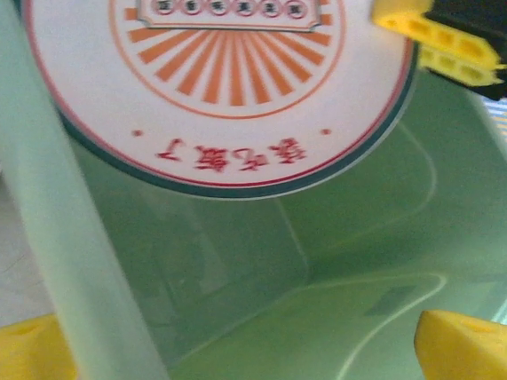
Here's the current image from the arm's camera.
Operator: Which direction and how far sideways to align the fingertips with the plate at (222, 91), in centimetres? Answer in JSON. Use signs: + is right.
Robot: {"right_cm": -1.1}
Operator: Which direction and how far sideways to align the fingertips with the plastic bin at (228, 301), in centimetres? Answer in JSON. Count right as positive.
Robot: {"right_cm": -1.5}
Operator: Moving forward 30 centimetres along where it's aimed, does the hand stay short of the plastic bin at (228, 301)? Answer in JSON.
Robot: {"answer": false}
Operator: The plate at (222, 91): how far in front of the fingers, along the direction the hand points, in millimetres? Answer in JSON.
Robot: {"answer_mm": 87}
